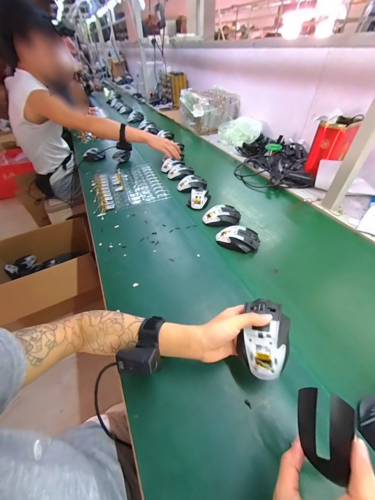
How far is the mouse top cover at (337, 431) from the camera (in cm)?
21.5
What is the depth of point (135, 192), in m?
0.81
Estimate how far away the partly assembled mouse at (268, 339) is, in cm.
32.0
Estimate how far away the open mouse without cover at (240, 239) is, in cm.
56.2
